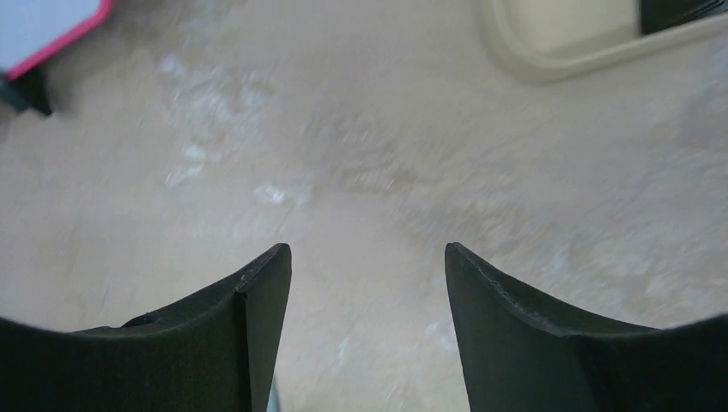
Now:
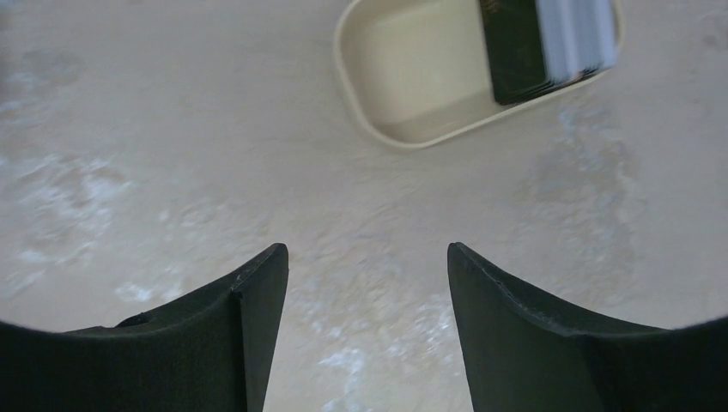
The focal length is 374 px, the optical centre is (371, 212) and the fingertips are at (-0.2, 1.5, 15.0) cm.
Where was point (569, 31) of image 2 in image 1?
out of view
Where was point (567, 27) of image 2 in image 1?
out of view
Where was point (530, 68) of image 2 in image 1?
out of view
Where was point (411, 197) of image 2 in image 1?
[539, 130]
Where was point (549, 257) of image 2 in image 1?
[685, 210]
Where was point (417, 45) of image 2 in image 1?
out of view
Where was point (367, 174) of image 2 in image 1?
[496, 101]
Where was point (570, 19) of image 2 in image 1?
out of view
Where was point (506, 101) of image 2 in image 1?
[657, 31]
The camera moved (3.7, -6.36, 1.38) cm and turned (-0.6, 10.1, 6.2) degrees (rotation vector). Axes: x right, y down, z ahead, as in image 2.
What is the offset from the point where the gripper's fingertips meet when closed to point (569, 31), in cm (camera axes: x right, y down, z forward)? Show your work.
Same point in image 1: out of view, so can't triangulate
Estimated depth ≈ 22.7 cm
Right of the camera ≈ 12.2 cm
Down from the camera ≈ -11.1 cm
From the fingertips = (right, down, depth) - fingertips = (12.2, -11.1, 22.7) - (-0.2, 1.5, 15.0) = (12.4, -12.6, 7.7) cm
Between the fingers? no
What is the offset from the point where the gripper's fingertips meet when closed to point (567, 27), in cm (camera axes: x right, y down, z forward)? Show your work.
Same point in image 1: out of view, so can't triangulate
Estimated depth ≈ 22.7 cm
Right of the camera ≈ 12.1 cm
Down from the camera ≈ -11.4 cm
From the fingertips = (right, down, depth) - fingertips = (12.1, -11.4, 22.7) - (-0.2, 1.5, 15.0) = (12.3, -12.9, 7.7) cm
Between the fingers? no
